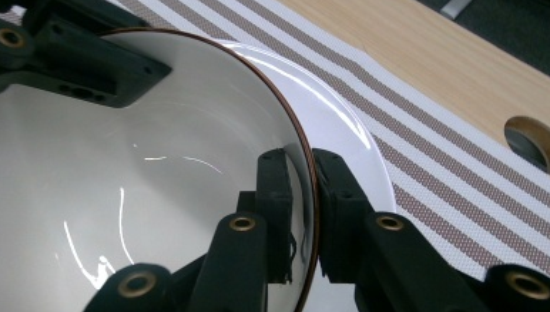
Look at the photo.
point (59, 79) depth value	3 inches
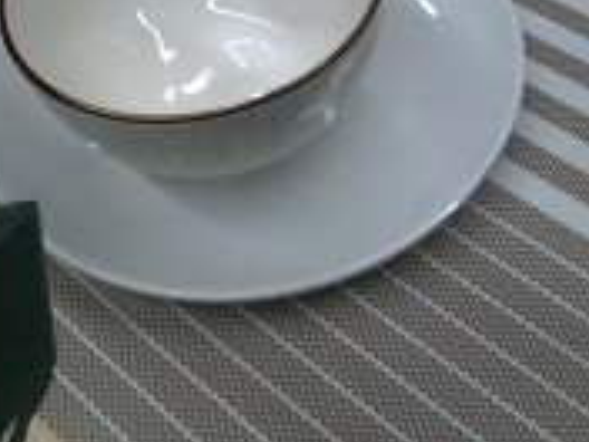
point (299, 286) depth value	9 inches
